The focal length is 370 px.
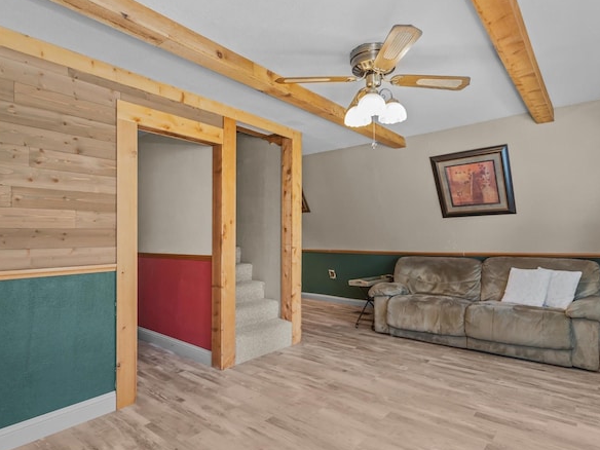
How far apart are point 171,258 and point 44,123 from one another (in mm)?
1912

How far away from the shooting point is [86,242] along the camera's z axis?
8.12ft

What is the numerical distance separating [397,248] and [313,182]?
1.65 metres

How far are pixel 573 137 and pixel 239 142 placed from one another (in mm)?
3684

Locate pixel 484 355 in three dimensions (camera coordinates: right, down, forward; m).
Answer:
(1.85, 1.31, 3.63)

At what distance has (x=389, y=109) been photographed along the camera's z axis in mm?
2326

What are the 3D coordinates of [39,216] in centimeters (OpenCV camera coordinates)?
(-157, -5, 228)

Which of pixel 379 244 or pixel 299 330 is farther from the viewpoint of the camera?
pixel 379 244

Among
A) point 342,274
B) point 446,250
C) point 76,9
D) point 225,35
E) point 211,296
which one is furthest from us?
point 342,274

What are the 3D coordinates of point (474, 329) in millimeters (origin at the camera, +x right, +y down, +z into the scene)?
(1777, 1065, 3701)

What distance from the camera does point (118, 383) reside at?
262cm

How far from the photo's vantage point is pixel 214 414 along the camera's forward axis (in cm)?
250

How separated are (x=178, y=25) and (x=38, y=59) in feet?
2.97

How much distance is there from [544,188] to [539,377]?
199 centimetres

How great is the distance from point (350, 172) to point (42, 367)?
13.7 feet

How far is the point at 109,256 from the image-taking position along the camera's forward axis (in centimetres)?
258

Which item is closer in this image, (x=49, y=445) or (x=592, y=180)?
(x=49, y=445)

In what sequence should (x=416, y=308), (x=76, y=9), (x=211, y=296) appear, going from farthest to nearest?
(x=416, y=308) → (x=211, y=296) → (x=76, y=9)

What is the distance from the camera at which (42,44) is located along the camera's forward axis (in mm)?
2305

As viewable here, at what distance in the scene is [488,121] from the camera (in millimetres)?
3935

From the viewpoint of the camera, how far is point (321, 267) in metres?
6.64

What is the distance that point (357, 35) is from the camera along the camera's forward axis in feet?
7.41

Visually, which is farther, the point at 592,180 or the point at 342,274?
the point at 342,274
